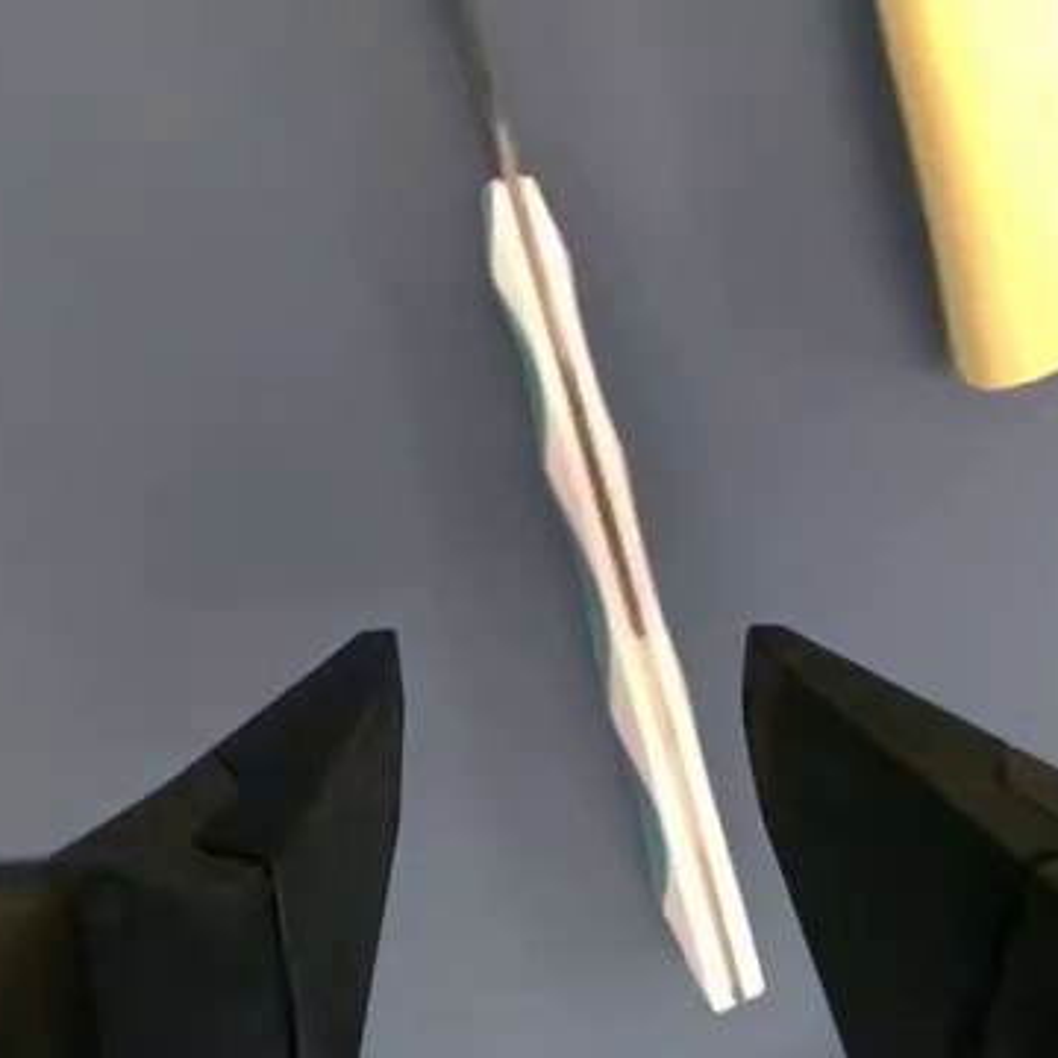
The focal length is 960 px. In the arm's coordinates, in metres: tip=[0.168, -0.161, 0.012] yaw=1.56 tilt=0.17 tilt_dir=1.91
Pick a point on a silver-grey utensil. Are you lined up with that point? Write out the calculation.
Silver-grey utensil: at (606, 589)
Spot straight below the gripper: (523, 613)
Error right in the picture ~ 0.011 m
Error up in the picture ~ 0.004 m
Picture right, in the arm's axes = (cos(yaw), sin(yaw)) = (cos(1.56), sin(1.56)) = (0.011, 1.000)
Picture up, in the arm's axes = (-sin(yaw), cos(yaw)) = (-1.000, 0.011)
Move = error right * picture right + error up * picture up = 0.011 * (0.011, 1.000) + 0.004 * (-1.000, 0.011) = (-0.004, 0.011) m
Target = tip + move = (0.168, -0.161) + (-0.004, 0.011) = (0.164, -0.150) m
Distance to move = sqrt((-0.004)**2 + 0.011**2) = 0.012 m
Lined up (within 0.02 m)? 0.012 < 0.02, so yes
